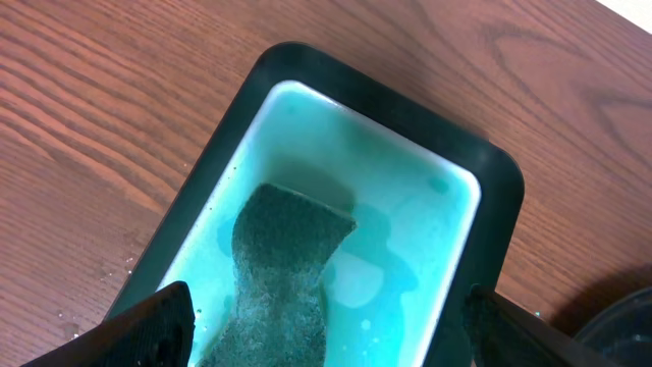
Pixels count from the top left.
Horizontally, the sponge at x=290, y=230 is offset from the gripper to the left.
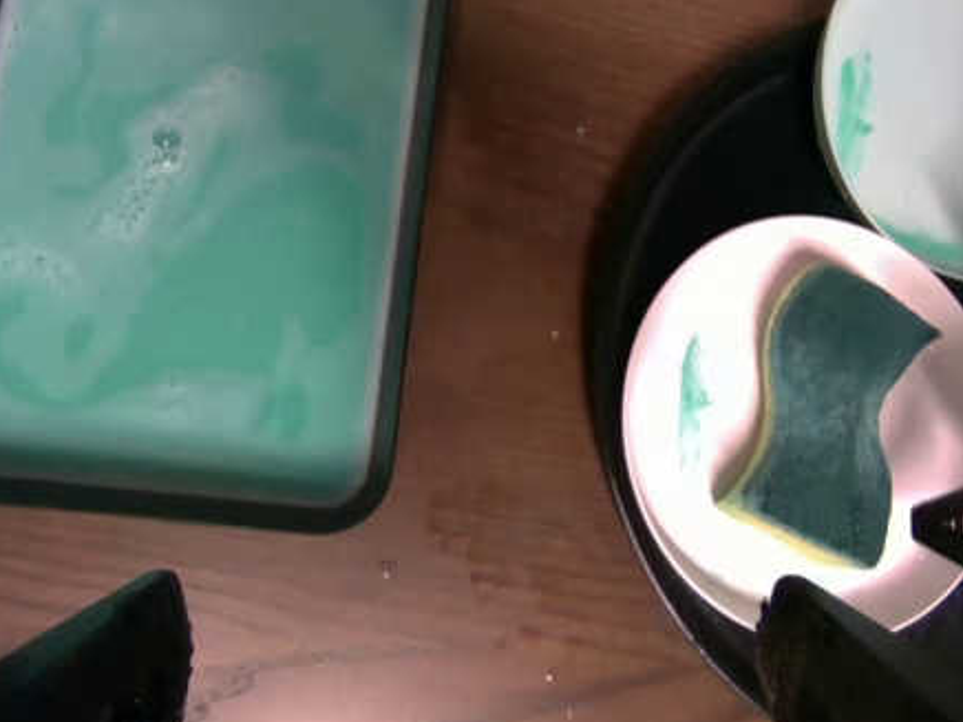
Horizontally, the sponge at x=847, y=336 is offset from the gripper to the right.
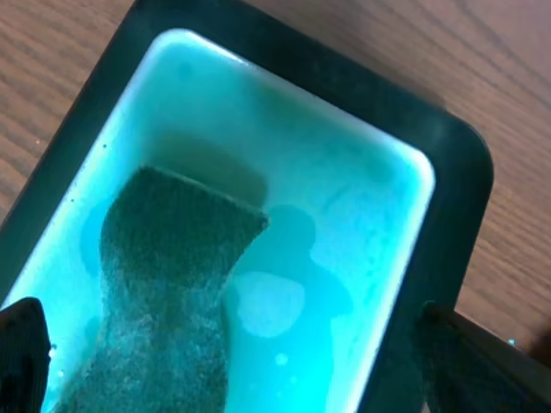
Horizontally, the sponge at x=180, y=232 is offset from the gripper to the left.
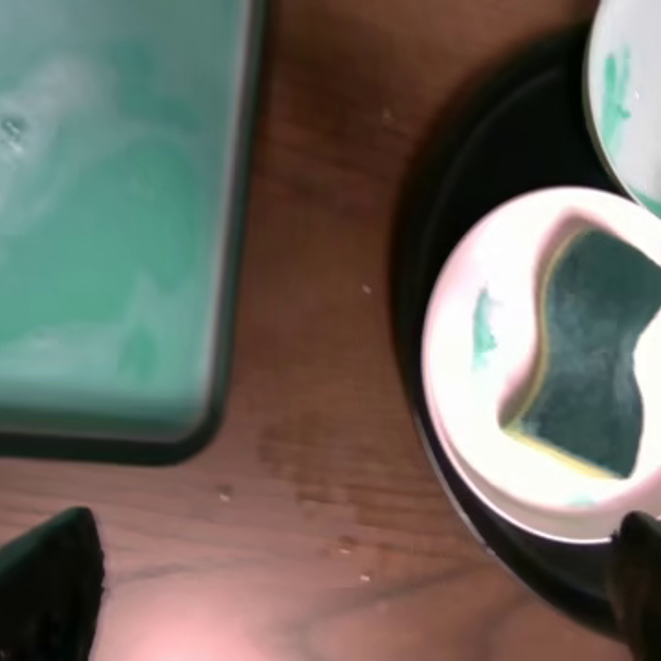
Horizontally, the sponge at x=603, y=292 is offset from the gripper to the right.
